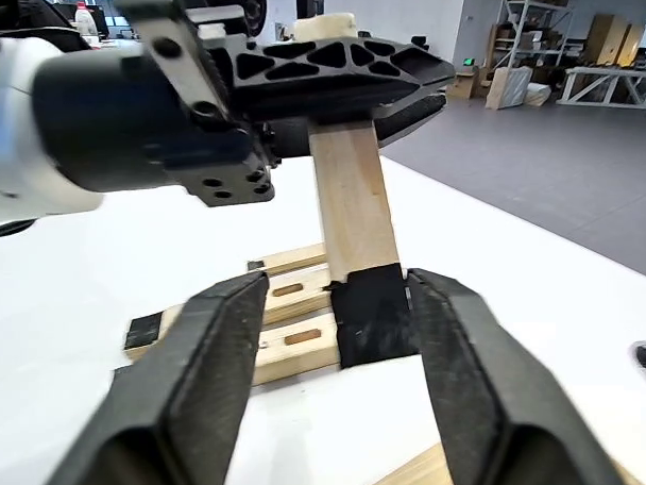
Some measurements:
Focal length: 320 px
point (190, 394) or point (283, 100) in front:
Point (190, 394).
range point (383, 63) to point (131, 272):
349mm.
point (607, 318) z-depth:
301mm.
